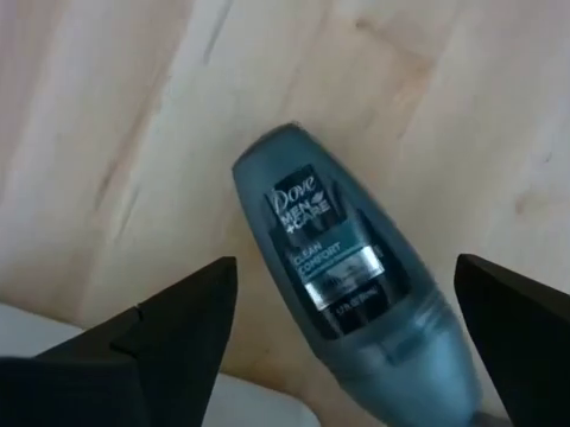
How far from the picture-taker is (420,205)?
0.143 m

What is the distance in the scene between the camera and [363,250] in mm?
112

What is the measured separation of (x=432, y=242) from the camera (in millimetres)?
144

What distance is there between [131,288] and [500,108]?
6.26 inches

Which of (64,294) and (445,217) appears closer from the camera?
(445,217)

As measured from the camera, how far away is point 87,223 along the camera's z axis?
160mm

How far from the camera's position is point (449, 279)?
5.72 inches

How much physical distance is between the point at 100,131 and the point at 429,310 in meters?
0.135

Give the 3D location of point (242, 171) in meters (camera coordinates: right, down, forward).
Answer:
(-0.014, -0.014, 0.131)

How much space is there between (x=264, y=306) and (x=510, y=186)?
10.6 cm

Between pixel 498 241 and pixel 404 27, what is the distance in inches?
3.43

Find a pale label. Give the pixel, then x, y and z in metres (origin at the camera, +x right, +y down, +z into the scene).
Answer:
(339,267), at (0.016, 0.016, 0.113)

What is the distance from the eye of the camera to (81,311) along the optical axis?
0.165m

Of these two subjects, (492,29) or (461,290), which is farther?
(492,29)

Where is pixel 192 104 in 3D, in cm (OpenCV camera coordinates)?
(-3.4, -4.1, 14.8)

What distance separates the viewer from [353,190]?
12.1 cm

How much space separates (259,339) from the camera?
158 mm

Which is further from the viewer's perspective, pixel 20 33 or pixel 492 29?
pixel 20 33
